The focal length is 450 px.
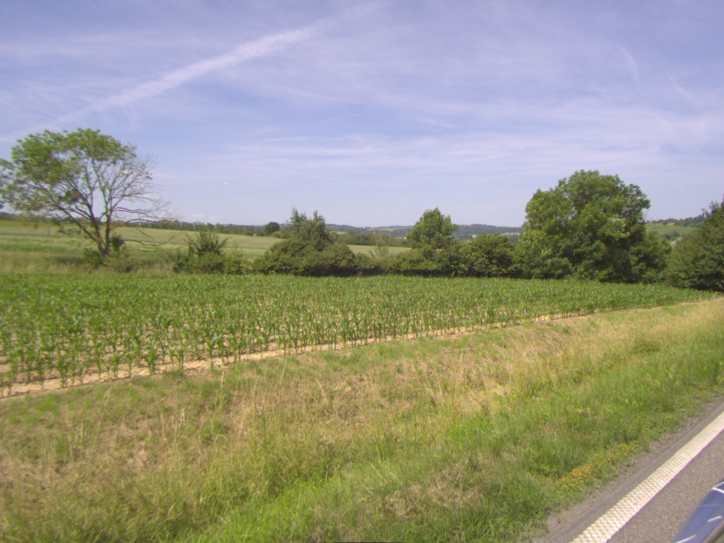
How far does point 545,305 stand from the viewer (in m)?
19.6

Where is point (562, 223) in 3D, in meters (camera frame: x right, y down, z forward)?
(20.57, -4.76, 45.73)

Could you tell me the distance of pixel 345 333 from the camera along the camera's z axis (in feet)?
39.7

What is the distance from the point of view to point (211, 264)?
1271 inches

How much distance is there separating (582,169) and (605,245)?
9099 millimetres

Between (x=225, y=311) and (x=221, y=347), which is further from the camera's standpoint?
(x=225, y=311)

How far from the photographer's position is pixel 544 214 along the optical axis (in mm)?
45837

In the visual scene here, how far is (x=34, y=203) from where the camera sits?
36.0m

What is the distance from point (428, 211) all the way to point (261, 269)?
51.8ft

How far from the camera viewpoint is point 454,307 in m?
17.9

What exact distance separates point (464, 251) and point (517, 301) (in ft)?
65.6

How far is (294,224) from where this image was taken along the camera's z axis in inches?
1510

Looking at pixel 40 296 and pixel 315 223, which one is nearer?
pixel 40 296

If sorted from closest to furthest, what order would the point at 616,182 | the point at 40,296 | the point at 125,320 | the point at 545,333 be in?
the point at 125,320 < the point at 545,333 < the point at 40,296 < the point at 616,182

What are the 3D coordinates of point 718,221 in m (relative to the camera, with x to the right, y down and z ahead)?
(35.16, -4.73, 43.93)

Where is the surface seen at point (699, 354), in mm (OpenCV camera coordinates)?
(5662, 1330, 7489)

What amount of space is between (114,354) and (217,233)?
24208mm

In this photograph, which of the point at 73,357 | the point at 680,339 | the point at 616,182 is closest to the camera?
the point at 73,357

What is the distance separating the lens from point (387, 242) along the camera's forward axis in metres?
54.7

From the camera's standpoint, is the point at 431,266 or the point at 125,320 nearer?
the point at 125,320

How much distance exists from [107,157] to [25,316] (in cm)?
2675

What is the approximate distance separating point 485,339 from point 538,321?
4.35 m

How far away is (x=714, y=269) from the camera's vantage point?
39747mm
